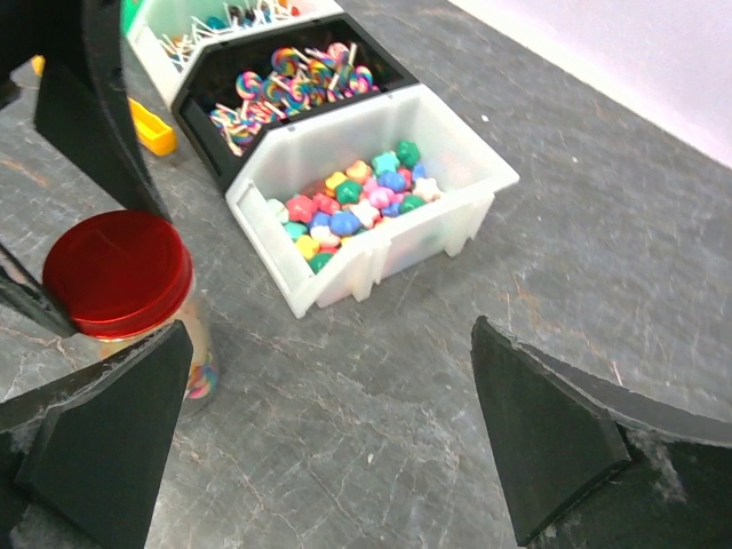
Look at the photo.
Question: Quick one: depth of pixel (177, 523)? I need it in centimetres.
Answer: About 27.5 centimetres.

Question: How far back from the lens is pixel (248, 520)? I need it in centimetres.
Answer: The camera is 28.1 centimetres from pixel (248, 520).

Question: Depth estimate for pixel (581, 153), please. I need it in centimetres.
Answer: I'd say 50.7 centimetres.

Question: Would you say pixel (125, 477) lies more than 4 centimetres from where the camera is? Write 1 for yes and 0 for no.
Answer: 1

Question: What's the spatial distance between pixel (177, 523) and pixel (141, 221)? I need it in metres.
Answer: Close to 0.175 metres.

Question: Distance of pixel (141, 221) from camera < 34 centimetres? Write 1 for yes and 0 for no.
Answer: 1

